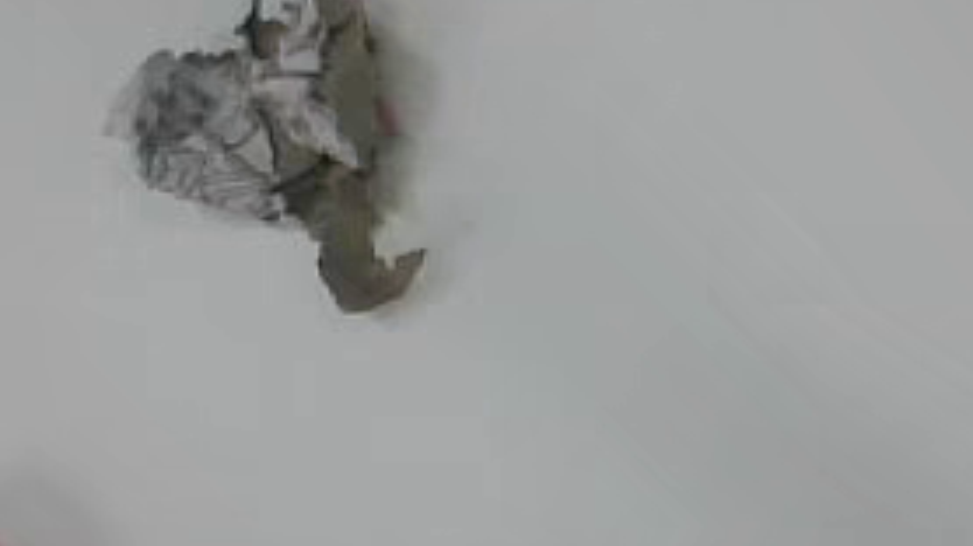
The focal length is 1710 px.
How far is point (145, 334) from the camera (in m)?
0.328
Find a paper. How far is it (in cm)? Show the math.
Location: (264, 131)
Edges: (150, 182), (385, 129)
Apparent size = √((385 − 150)² + (182 − 129)²) = 241 px
Physical size ≈ 4.4 cm
Distance from the camera = focal length × physical size ÷ apparent size = 1710 × 4.4 ÷ 241 = 31.2 cm
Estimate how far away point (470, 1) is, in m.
0.327
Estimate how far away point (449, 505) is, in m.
0.319
